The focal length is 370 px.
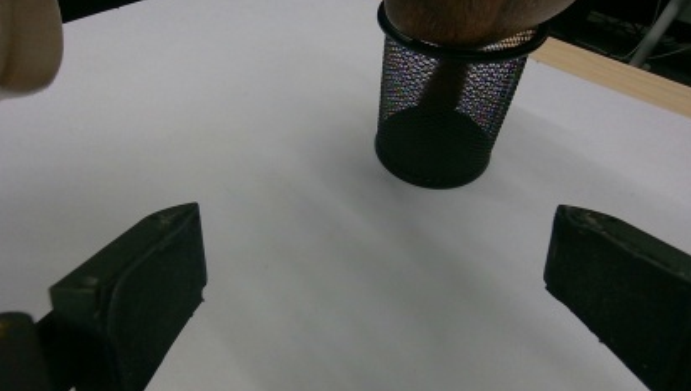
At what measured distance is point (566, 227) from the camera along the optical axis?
81 mm

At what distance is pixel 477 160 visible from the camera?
237 mm

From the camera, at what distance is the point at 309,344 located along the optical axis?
18.0 cm

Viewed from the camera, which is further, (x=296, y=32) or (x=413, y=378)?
(x=296, y=32)

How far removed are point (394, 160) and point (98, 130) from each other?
235 millimetres

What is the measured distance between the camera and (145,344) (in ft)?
0.208

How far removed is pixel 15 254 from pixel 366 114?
24.9 centimetres

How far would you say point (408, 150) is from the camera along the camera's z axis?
0.757 ft

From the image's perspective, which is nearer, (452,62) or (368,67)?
(452,62)

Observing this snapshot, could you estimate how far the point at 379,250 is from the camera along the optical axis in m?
0.214

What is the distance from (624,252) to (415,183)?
178 millimetres

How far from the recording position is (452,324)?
0.612 ft

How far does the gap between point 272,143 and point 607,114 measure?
0.878 ft

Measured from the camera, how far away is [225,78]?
33.1 centimetres

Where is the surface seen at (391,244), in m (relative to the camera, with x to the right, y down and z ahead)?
(0.027, 0.029, 0.217)

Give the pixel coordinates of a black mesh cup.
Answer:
(445,119)

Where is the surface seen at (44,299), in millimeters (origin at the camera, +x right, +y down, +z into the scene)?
(-164, 57, 195)

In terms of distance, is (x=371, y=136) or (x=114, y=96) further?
(x=114, y=96)
